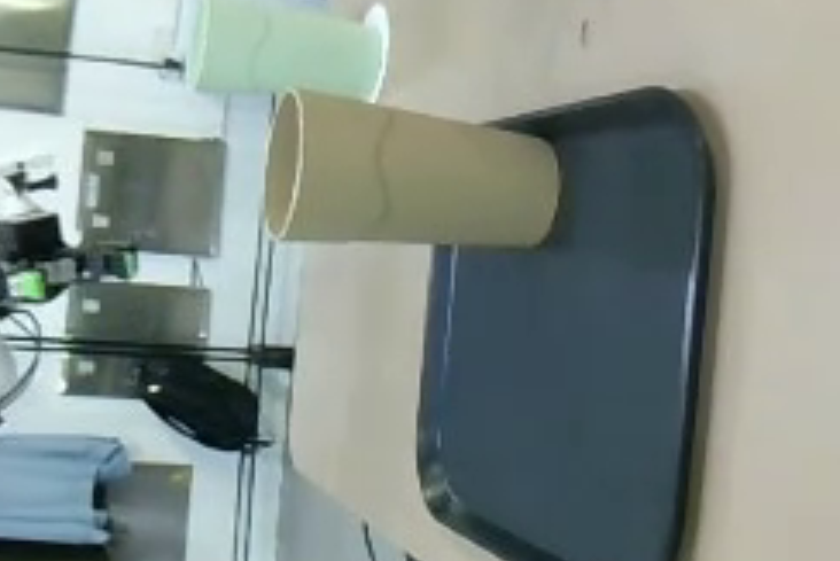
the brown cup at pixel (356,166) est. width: 2.7 inches.
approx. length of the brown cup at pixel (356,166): 6.7 inches.
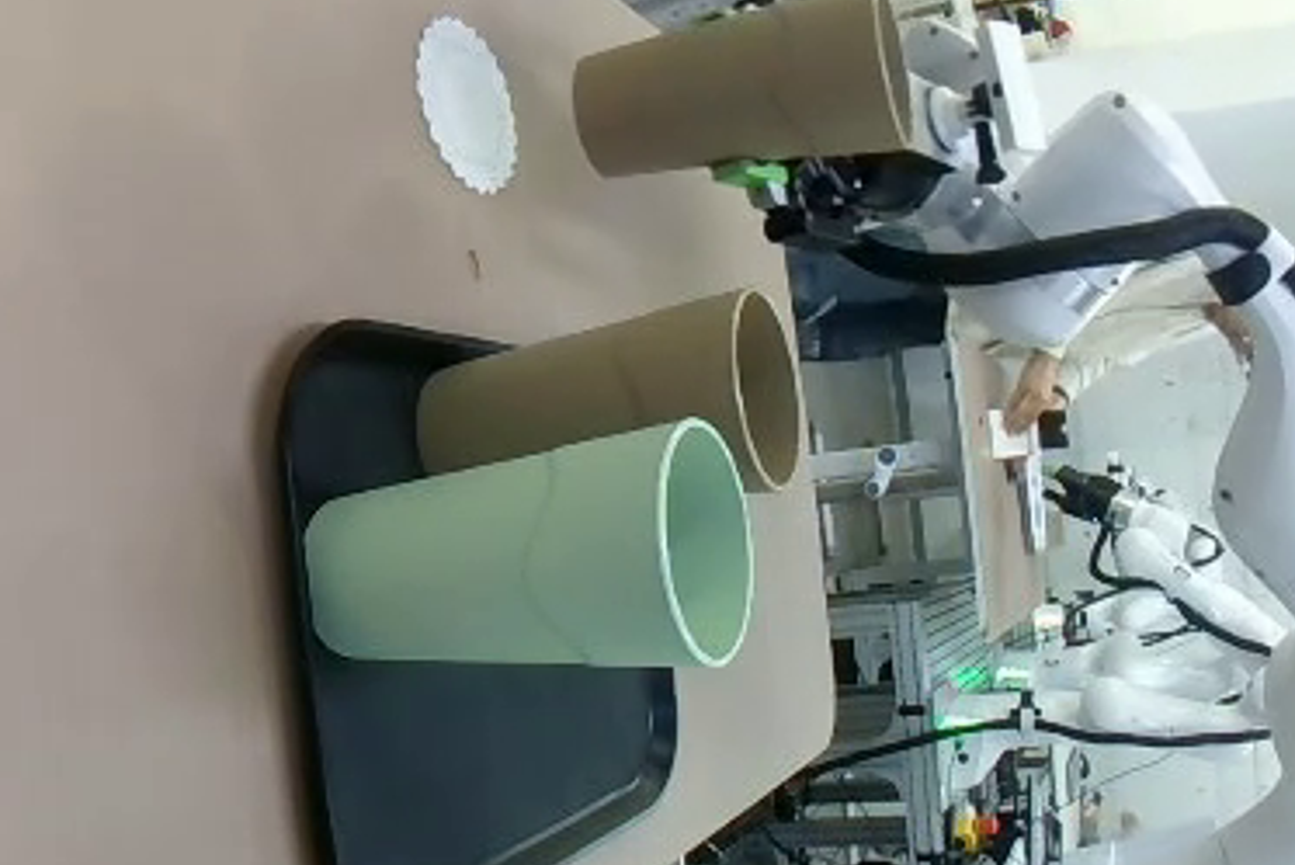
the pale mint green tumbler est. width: 2.9 inches.
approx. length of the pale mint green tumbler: 6.7 inches.
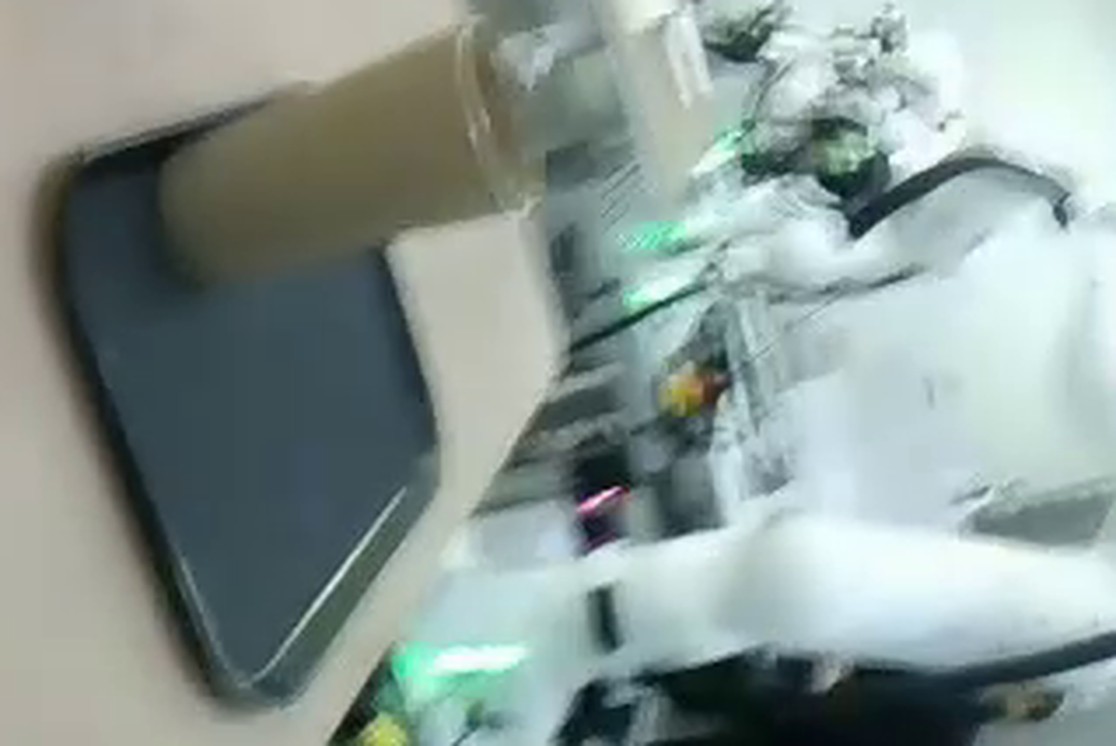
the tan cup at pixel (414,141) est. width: 2.8 inches.
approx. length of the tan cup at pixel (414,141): 6.8 inches.
